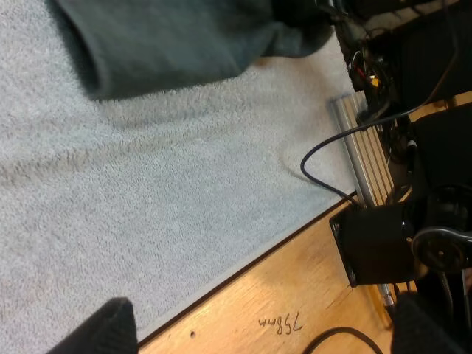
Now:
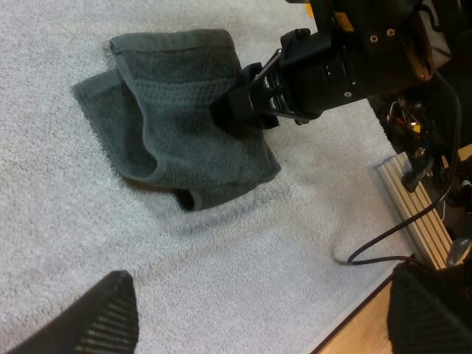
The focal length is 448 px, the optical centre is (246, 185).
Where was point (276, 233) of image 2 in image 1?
[227, 145]
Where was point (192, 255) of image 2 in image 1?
[135, 150]
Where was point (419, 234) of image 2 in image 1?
[364, 172]
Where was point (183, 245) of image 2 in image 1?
[125, 136]
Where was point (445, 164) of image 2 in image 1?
[395, 123]
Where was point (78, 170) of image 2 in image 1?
[13, 32]
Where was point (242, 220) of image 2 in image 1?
[190, 123]
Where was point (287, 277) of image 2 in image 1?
[231, 191]
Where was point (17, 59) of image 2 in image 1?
out of view
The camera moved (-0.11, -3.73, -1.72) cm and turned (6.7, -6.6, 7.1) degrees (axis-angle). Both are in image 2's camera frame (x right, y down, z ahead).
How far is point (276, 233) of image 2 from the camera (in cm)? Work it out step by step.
Match in image 1: (227, 145)
Lens distortion: small
Corrected for the turn = (227, 145) rotated by (-6.7, 6.6, -7.1) degrees = (277, 197)
Shift in y = 197 - 233 = -36 px
Pixels from centre = 197 - 185 = 12 px
Depth = (focal length × move down - pixels from centre × move ahead) / shift = (448 × (-3.73) - 12 × (-1.72)) / (-36) = (-1671.04 - (-20.64)) / (-36) = -1650.4 / (-36) = 45.8 cm
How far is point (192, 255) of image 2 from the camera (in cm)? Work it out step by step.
Match in image 1: (135, 150)
Lens distortion: small
Corrected for the turn = (135, 150) rotated by (-6.7, 6.6, -7.1) degrees = (188, 213)
Shift in y = 213 - 255 = -42 px
Pixels from centre = 213 - 185 = 28 px
Depth = (focal length × move down - pixels from centre × move ahead) / shift = (448 × (-3.73) - 28 × (-1.72)) / (-42) = (-1671.04 - (-48.16)) / (-42) = -1622.88 / (-42) = 38.6 cm
